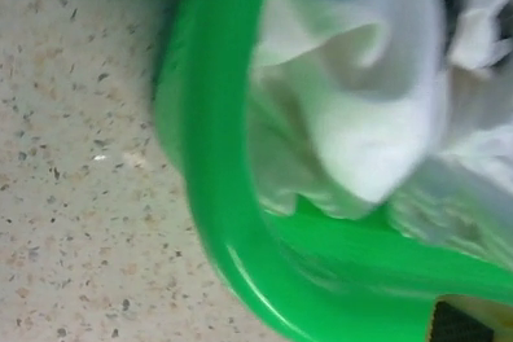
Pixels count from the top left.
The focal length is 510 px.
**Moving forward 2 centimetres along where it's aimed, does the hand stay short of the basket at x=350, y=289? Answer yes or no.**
Yes

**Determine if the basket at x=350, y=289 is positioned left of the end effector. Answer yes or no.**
No

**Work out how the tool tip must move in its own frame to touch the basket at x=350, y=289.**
4.0 centimetres to the right, 2.9 centimetres down, 3.7 centimetres forward

